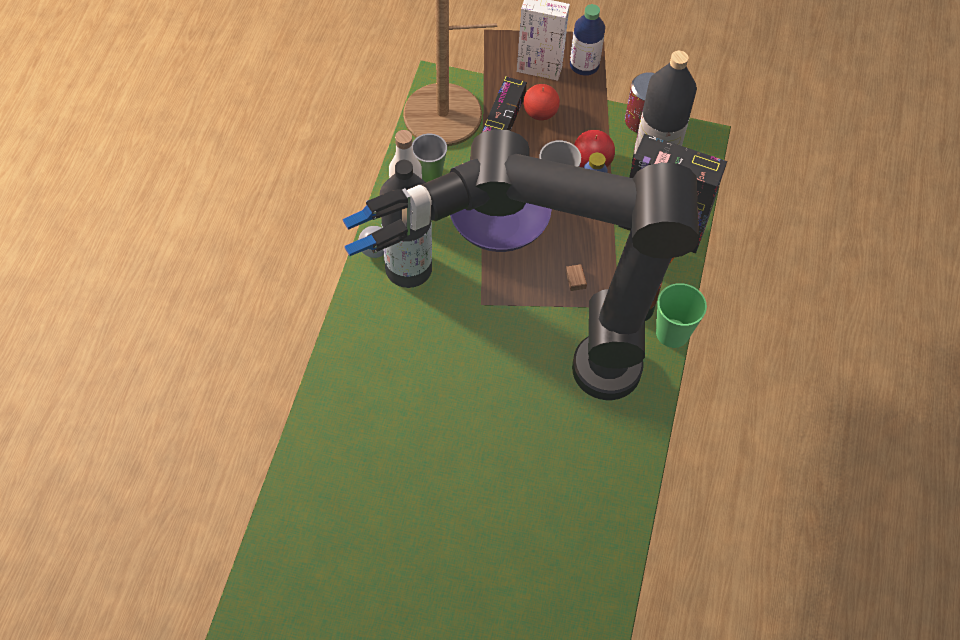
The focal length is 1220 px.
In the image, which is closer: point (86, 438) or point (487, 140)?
point (487, 140)

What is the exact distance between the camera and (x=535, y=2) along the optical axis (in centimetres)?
238.1

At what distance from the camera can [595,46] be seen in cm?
245.9

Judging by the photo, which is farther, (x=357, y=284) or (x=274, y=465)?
(x=357, y=284)

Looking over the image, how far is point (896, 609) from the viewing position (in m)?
2.860

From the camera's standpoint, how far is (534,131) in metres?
2.453

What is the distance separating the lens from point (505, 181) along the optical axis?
1.886m

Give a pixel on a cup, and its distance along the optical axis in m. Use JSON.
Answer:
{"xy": [681, 311], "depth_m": 2.214}

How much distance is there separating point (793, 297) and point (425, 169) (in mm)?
1363

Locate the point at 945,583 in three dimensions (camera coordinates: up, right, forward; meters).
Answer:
(-0.626, 1.105, 2.895)

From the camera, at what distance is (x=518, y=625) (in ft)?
6.403

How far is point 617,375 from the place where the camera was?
2.132m

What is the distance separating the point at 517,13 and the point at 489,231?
5.415ft

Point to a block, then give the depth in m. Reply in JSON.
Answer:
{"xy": [576, 277], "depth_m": 2.261}

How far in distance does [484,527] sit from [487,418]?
201 mm

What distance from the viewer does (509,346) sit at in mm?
2206

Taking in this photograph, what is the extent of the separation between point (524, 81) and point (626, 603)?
42.24 inches

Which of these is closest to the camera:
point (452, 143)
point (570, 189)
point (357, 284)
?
point (570, 189)

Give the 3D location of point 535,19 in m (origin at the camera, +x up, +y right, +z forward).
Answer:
(0.588, 0.109, 2.388)
